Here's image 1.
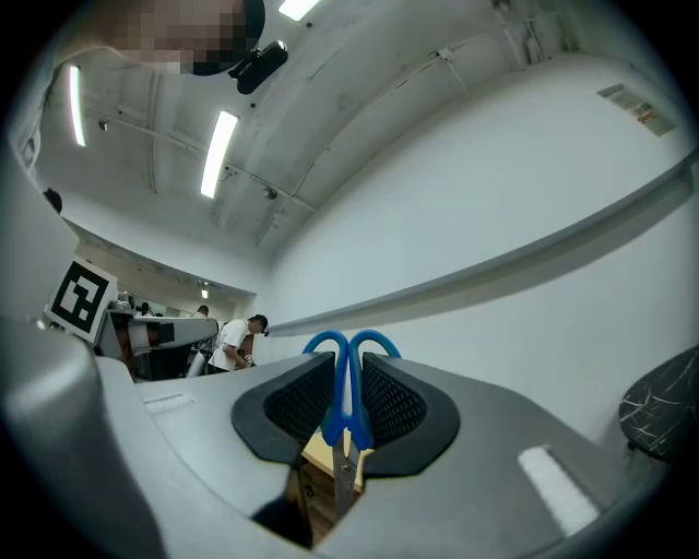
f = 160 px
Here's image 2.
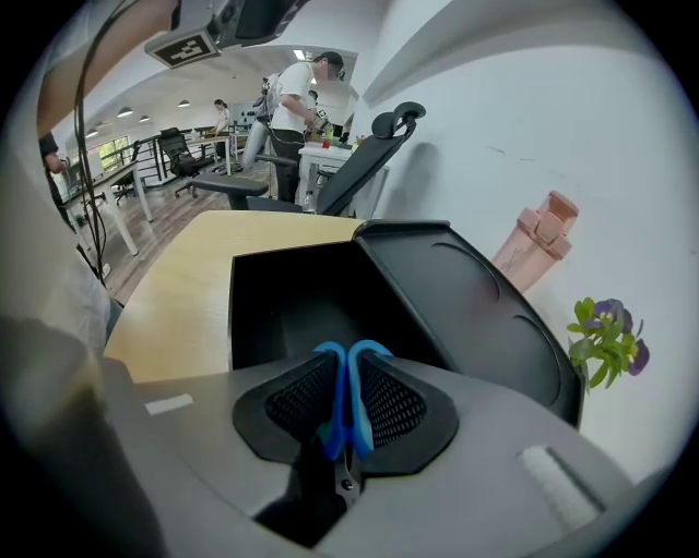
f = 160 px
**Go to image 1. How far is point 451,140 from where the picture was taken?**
Roughly 0.89 m

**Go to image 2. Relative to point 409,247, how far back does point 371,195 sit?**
Roughly 0.96 m

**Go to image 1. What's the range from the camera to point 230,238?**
Roughly 2.66 m

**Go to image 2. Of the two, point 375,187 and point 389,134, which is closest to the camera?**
Point 389,134

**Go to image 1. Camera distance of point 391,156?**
Roughly 1.35 m

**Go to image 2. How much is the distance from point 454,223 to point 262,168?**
Roughly 3.51 m

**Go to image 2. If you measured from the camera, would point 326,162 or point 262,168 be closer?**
Point 326,162

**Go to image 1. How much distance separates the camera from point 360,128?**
Roughly 1.30 m

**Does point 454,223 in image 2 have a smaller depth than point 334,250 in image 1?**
Yes

